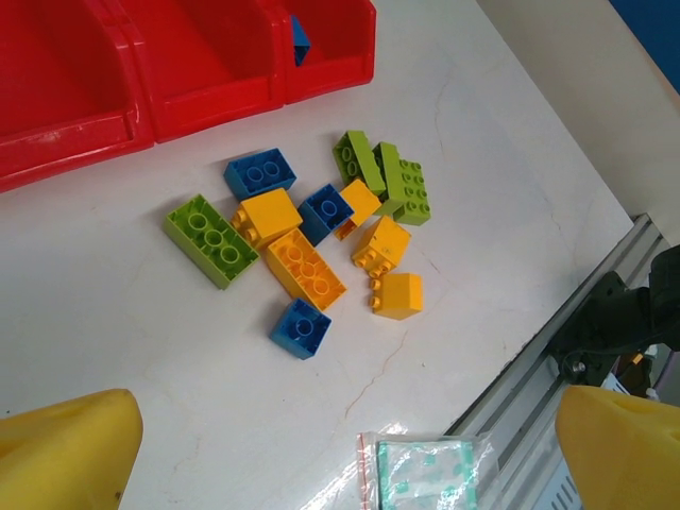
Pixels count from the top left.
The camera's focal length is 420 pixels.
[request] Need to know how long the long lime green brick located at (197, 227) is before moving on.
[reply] 0.062 m
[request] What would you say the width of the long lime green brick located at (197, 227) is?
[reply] 0.037 m
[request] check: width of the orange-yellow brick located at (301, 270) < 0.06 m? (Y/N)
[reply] Y
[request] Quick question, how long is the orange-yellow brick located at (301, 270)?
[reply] 0.064 m
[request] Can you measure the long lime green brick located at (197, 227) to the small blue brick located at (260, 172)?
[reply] 0.069 m
